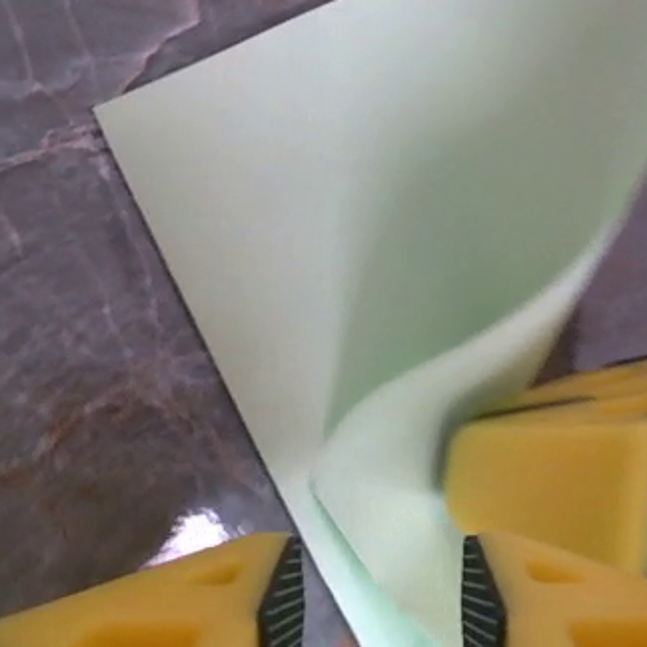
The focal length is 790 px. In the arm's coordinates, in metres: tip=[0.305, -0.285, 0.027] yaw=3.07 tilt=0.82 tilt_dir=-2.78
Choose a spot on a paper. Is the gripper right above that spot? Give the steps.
Paper: pixel (384, 190)
Spot straight below the gripper: (278, 515)
Gap right in the picture ≈ 0.021 m
Gap up in the picture ≈ 0.044 m
Picture right, in the arm's axes = (cos(yaw), sin(yaw)) = (cos(3.07), sin(3.07)) = (-0.997, 0.072)
Picture up, in the arm's axes = (-sin(yaw), cos(yaw)) = (-0.072, -0.997)
Move = gap right × picture right + gap up × picture up = 0.021 × (-0.997, 0.072) + 0.044 × (-0.072, -0.997) = (-0.024, -0.042) m
Target = tip + move = (0.305, -0.285) + (-0.024, -0.042) = (0.281, -0.327) m
Distance to move = √((-0.024)² + (-0.042)²) = 0.048 m
Lined up (within 0.02 m)? 0.048 ≥ 0.02, so no
